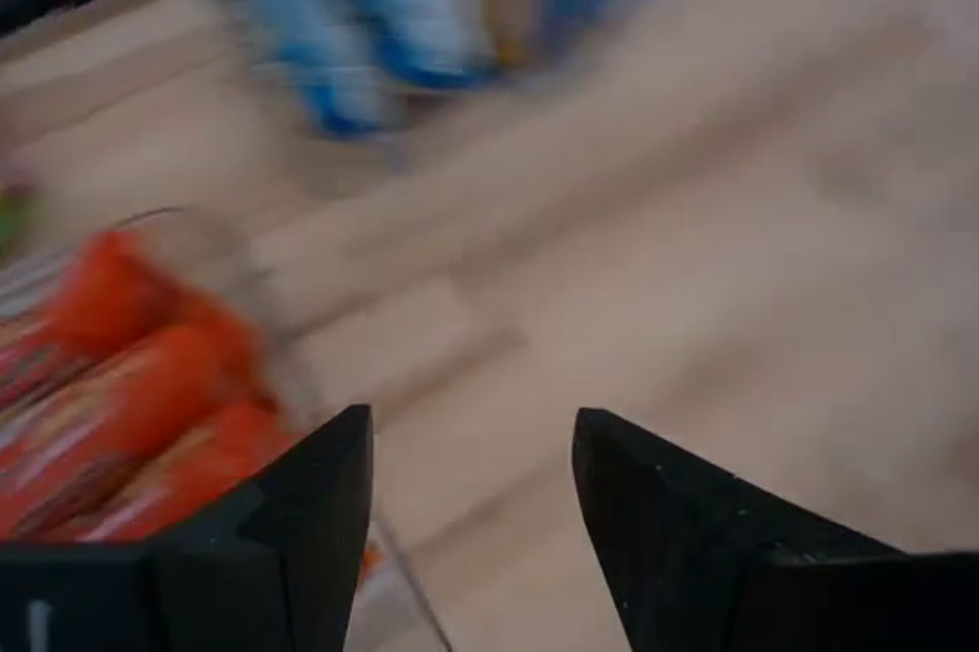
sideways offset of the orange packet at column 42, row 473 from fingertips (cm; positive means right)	-16.0
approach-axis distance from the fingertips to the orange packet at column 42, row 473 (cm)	9.7
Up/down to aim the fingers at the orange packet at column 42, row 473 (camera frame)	down
